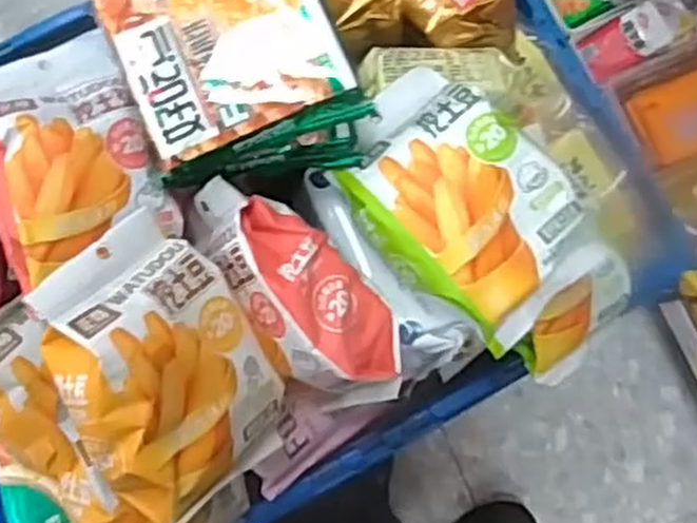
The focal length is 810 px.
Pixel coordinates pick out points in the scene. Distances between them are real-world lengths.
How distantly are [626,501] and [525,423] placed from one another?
198 mm

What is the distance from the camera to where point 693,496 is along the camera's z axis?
1.386 m

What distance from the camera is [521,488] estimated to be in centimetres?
135.7

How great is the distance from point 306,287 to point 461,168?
0.376ft

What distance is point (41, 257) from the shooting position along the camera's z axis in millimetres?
461

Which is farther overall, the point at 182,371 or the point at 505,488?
the point at 505,488

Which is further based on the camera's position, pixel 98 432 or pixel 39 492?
pixel 39 492

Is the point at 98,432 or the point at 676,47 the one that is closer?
the point at 98,432

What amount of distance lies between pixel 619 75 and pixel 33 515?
97.0cm

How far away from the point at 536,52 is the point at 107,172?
14.02 inches

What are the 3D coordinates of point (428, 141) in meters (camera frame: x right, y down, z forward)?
(0.048, -0.073, 0.480)

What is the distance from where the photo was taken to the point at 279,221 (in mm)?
484

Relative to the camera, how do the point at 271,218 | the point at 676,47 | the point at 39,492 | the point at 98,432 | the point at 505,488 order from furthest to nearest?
the point at 505,488 → the point at 676,47 → the point at 39,492 → the point at 271,218 → the point at 98,432

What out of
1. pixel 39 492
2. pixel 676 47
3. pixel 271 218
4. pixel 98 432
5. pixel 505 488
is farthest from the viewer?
pixel 505 488

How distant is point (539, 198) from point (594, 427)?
3.241 ft

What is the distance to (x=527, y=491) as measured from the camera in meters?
1.355

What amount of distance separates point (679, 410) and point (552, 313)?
95.0 cm

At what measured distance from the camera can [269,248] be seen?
484 mm

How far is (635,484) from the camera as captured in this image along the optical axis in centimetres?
138.1

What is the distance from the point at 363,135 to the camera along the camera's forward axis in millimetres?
521

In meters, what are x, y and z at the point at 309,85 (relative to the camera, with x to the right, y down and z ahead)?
(-0.022, -0.100, 0.448)

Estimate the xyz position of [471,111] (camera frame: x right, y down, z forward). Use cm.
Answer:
(7.5, -9.2, 48.2)

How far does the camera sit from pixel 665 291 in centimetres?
124.8
